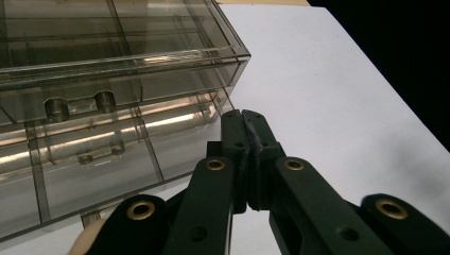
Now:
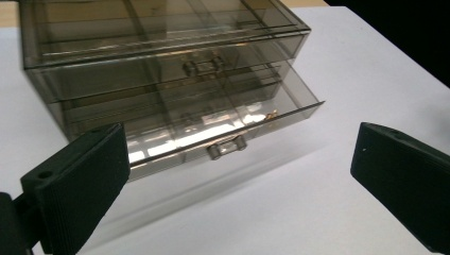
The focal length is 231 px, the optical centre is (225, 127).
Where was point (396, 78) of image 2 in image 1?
[364, 100]
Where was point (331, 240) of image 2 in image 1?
out of view
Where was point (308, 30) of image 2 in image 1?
[247, 56]
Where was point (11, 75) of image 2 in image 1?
out of view
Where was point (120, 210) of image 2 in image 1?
out of view
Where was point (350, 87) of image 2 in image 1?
[311, 110]
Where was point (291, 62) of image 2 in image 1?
[228, 90]
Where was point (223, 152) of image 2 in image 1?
hidden
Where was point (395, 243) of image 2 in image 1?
out of view
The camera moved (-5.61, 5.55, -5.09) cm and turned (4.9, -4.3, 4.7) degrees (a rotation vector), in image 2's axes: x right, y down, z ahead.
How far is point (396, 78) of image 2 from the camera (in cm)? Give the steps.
Match in image 1: (364, 100)
Lens distortion: small
Without the rotation = (364, 100) rotated by (-4.9, 4.3, -4.7) degrees = (385, 107)
Disparity in y = 107 - 78 = 29 px
Pixels from centre = 107 - 127 = -20 px
Depth = (focal length * move down - pixels from centre * move ahead) / disparity = (231 * 5.55 - (-20) * (-5.09)) / 29 = (1282.05 - 101.8) / 29 = 1180.25 / 29 = 40.7 cm
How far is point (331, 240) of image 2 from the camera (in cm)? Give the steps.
Match in image 1: out of view, so can't triangulate
Depth: about 21.6 cm
